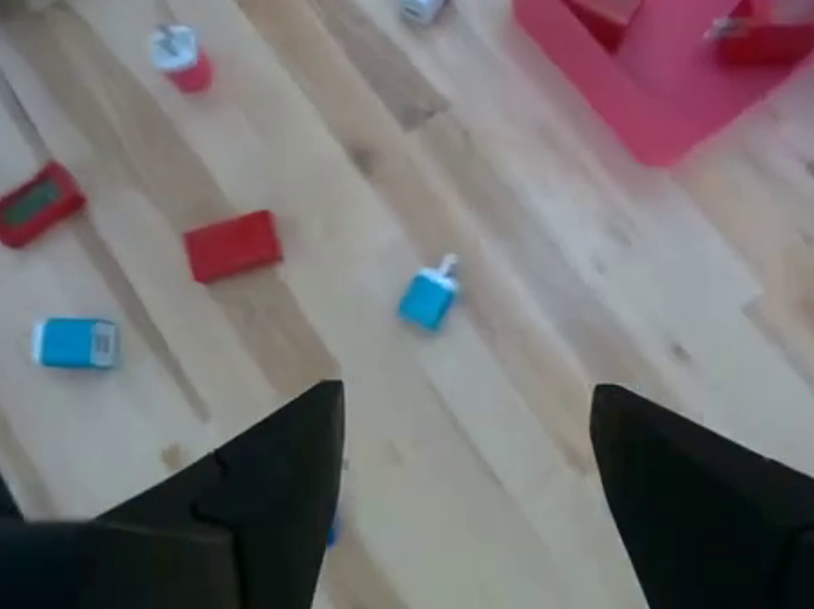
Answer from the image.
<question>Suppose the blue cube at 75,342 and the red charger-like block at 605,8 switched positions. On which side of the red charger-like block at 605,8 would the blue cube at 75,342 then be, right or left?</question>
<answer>Right</answer>
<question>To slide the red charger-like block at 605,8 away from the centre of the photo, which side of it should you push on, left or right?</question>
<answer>Left</answer>
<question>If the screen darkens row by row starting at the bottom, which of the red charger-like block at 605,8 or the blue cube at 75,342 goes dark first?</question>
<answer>The blue cube</answer>
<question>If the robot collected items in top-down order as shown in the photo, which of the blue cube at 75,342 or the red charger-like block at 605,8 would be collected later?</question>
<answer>The blue cube</answer>
